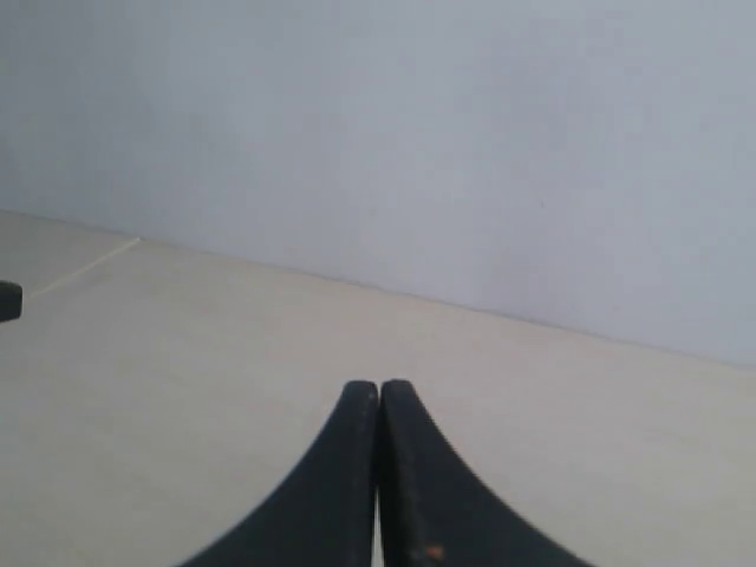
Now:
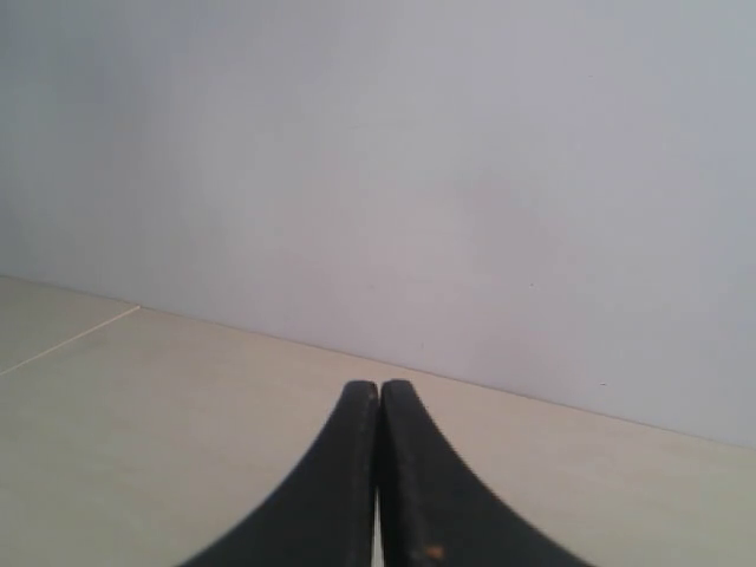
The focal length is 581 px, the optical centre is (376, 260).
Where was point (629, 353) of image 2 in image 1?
[642, 275]
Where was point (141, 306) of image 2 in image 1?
[138, 240]
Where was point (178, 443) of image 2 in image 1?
[180, 378]
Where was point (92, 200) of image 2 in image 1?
[77, 130]
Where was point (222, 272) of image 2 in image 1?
[217, 203]
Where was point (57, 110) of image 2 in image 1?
[29, 33]
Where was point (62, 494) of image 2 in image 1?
[64, 432]
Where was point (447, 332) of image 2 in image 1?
[451, 259]
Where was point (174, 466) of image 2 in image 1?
[175, 401]
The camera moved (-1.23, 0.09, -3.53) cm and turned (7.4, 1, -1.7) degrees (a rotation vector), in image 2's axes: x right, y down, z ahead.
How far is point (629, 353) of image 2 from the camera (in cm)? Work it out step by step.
Same point in image 1: (642, 275)
Lens distortion: small
Without the rotation = (642, 275) rotated by (-7.4, -1, 1.7) degrees = (631, 358)
Parallax in y = 358 - 353 = 5 px, too small to triangulate
Depth by eye: about 66.2 cm
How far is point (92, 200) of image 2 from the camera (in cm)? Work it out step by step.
Same point in image 1: (77, 130)
Lens distortion: small
Without the rotation = (77, 130) rotated by (-7.4, -1, 1.7) degrees = (73, 197)
Parallax in x = 73 - 92 = -19 px
Pixels from centre = 73 - 376 = -303 px
Depth = (focal length * move right - pixels from centre * move ahead) / parallax = (581 * (-1.23) - (-303) * (-3.53)) / (-19) = (-714.63 - 1069.59) / (-19) = -1784.22 / (-19) = 93.9 cm
